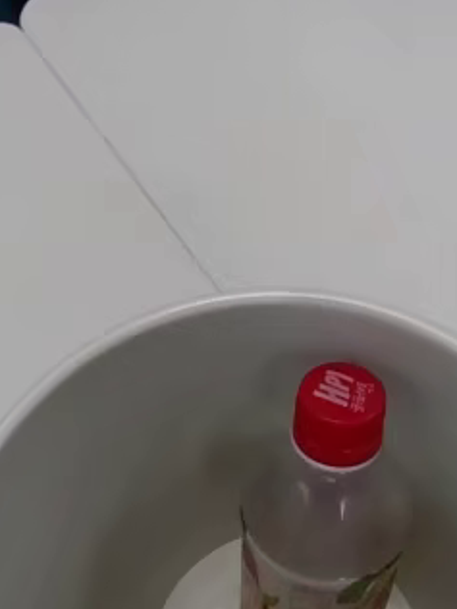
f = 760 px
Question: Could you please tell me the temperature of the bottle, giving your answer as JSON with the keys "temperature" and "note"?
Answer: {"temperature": null, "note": "The temperature cannot be told from the photo."}

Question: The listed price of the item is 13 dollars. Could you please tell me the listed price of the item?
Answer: 13 dollars

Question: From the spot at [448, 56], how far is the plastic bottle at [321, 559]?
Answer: 48.5 cm

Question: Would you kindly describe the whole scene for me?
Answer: A clear plastic bottle with a screw cap stands inside a round, open-topped container. Around the container is a plain, pale surface with a thin seam running across it.

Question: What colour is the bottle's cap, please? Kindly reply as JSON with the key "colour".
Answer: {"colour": "red"}

